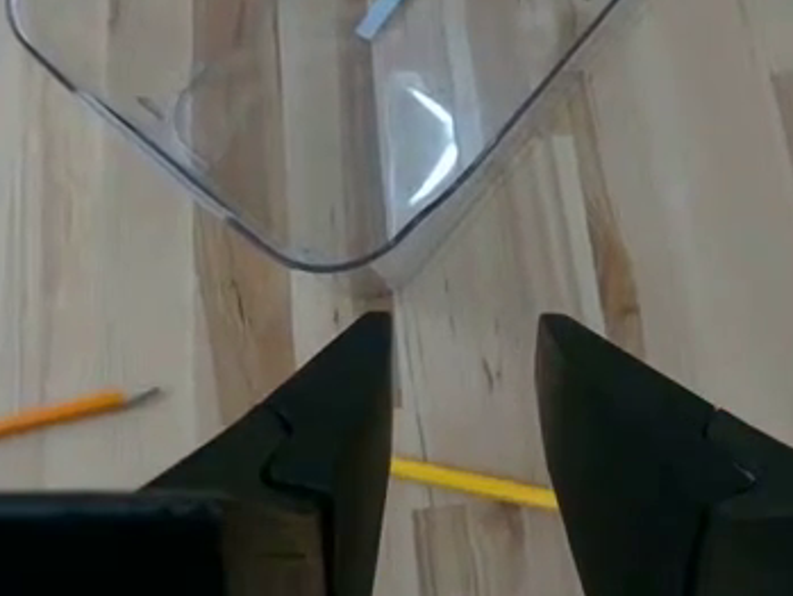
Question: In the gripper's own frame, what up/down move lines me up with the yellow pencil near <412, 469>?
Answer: Down: 142 mm.

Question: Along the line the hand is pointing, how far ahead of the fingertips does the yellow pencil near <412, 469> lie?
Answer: Around 151 mm.

